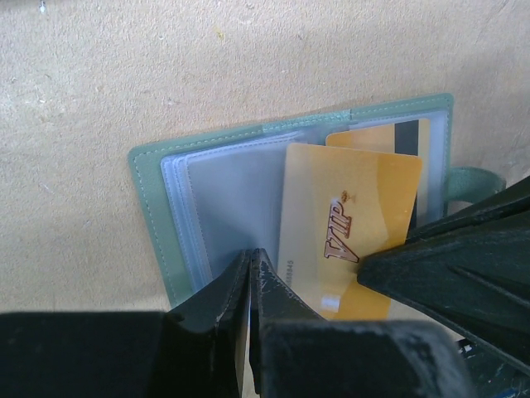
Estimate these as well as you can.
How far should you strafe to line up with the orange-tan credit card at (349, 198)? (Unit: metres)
right 0.043
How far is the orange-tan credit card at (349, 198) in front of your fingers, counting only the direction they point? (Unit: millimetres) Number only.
13
